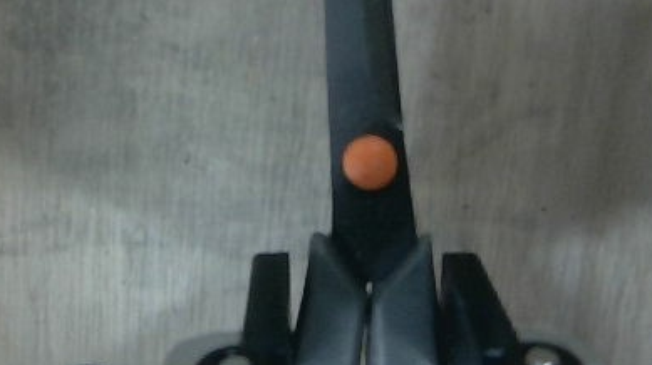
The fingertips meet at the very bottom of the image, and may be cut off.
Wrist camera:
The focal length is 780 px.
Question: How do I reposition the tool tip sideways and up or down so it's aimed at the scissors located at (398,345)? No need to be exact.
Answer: That's 0 cm to the right and 1 cm up.

